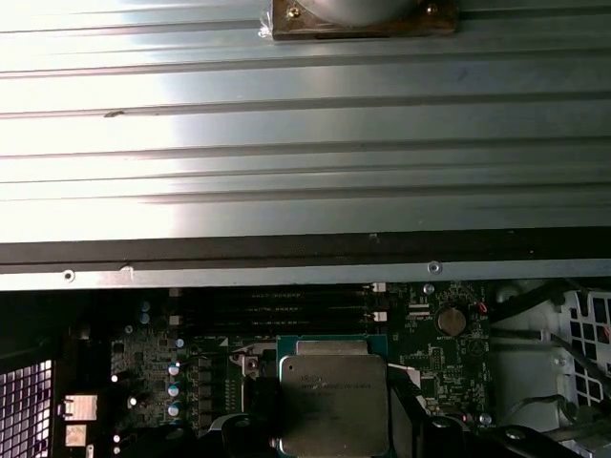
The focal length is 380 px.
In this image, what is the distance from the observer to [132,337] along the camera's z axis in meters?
0.287

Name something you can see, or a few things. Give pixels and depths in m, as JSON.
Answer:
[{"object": "cpu", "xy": [333, 402], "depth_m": 0.137}]

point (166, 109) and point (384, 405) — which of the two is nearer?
point (384, 405)

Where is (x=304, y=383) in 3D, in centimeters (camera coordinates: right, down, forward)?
(-0.1, 5.5, 14.0)

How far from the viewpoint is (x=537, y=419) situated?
28.0 cm

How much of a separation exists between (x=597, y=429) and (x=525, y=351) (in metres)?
0.083

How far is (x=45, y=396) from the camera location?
24.4cm

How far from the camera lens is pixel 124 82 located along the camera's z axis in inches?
13.36

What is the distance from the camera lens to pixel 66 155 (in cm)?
33.4

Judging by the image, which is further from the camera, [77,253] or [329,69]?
[329,69]

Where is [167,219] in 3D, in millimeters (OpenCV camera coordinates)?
(-119, -12, 326)

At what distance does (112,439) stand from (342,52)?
0.362m

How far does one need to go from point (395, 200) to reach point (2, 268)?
26.6cm

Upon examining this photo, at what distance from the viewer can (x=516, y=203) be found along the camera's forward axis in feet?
1.042

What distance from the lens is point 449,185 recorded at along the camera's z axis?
32.1 centimetres

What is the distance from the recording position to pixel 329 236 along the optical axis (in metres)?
0.141

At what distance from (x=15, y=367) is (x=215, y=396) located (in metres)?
0.126

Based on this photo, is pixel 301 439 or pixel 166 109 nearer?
pixel 301 439
